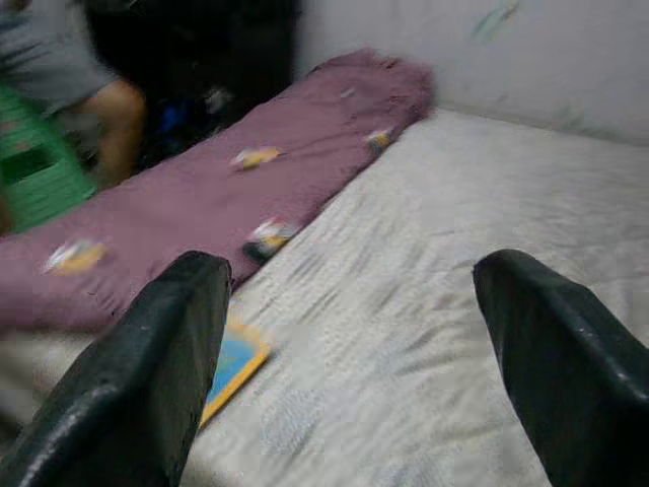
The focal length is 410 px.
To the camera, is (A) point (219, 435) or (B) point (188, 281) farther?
(A) point (219, 435)

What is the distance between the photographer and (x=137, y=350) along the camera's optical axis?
6.0 cm

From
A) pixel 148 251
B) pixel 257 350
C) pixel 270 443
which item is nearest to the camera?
pixel 270 443

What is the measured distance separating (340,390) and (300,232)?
0.337 m

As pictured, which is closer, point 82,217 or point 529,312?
point 529,312

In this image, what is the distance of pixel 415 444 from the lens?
45.4 centimetres

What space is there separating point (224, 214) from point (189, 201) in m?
0.096

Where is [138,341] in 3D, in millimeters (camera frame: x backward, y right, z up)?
(-62, -28, -15)

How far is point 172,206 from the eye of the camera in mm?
810

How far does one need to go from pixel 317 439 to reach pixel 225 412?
0.113 m

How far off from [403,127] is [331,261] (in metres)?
0.643

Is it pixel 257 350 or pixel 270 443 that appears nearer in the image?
pixel 270 443

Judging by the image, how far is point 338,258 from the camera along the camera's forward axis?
28.19 inches

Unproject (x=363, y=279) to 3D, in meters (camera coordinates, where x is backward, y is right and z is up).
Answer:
(-0.673, 0.063, -0.065)

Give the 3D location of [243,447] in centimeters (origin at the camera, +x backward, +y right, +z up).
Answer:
(-44.9, -8.8, -22.7)

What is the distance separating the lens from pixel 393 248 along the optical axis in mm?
745

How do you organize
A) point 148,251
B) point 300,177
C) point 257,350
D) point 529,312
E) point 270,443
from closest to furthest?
1. point 529,312
2. point 270,443
3. point 257,350
4. point 148,251
5. point 300,177

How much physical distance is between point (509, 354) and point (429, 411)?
0.445 metres

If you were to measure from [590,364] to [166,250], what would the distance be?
27.06 inches

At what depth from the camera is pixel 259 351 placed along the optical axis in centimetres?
54.3

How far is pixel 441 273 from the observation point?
69.0 cm

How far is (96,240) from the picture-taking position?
27.69 inches

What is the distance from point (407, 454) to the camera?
44.5cm
